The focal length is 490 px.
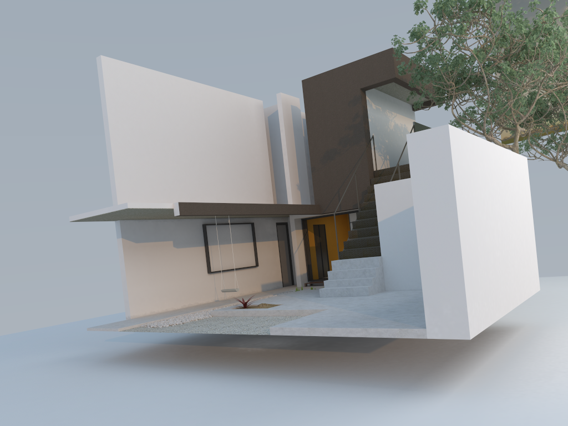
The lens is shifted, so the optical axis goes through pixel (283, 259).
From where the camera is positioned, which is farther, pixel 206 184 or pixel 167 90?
pixel 206 184

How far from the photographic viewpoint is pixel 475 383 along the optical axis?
5.88 metres

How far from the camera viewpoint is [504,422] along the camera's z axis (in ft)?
15.1

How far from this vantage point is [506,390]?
5482mm

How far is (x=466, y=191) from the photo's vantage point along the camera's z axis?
566 cm

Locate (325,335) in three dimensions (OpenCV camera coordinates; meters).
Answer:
(0.55, 1.01, 6.48)

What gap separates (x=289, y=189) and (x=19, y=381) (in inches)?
343

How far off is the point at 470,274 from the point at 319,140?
8730 mm

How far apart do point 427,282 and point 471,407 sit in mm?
1412

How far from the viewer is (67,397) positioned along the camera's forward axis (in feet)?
23.8

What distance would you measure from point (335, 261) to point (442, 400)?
5.65 metres

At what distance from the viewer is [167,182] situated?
1190 cm

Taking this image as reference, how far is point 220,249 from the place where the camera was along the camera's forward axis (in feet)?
43.1

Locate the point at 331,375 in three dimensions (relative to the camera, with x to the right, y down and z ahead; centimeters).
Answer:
(67, 164, 691)

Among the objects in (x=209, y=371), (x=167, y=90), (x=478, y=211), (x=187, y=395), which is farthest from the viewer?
(x=167, y=90)

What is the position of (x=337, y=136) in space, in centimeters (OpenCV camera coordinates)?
(143, -330, 1312)

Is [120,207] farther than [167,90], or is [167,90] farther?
[167,90]

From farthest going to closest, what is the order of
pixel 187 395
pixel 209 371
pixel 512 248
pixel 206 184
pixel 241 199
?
pixel 241 199 > pixel 206 184 > pixel 209 371 > pixel 512 248 > pixel 187 395

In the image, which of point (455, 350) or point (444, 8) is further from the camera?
point (444, 8)

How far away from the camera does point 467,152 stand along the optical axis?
5.79 m

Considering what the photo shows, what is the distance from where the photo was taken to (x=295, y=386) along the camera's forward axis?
21.6ft

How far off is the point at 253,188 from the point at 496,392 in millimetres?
10219

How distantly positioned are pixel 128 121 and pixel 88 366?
5458 millimetres
